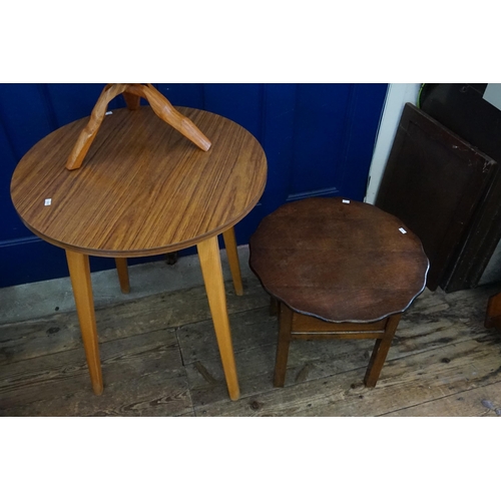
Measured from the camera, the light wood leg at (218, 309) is 2.27 m away.
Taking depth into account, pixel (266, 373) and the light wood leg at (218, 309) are 0.53 m apart.
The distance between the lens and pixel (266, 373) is 2.69 m.
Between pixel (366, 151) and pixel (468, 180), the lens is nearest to pixel (468, 180).
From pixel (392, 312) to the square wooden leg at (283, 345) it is 0.42 m.
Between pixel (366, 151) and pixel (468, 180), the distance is 0.54 m.
